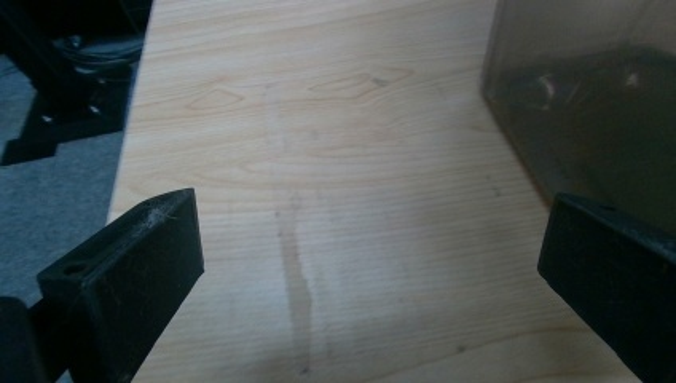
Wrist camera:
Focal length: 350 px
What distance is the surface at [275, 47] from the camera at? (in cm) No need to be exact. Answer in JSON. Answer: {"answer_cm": 22}
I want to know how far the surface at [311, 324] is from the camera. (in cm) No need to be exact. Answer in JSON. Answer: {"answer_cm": 13}
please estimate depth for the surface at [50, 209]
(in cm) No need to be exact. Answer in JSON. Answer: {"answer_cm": 90}
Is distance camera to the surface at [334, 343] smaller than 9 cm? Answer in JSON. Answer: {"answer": false}
